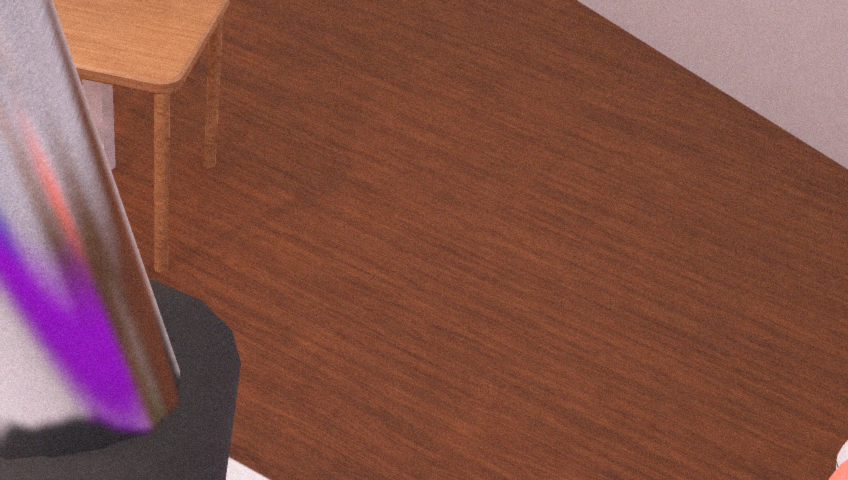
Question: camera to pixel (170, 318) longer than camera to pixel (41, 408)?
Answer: Yes.

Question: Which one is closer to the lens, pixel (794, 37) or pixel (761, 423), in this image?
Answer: Pixel (761, 423), by the look of it.

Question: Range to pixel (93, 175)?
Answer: That's 0.8 ft.

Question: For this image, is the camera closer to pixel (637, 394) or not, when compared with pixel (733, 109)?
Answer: Yes.

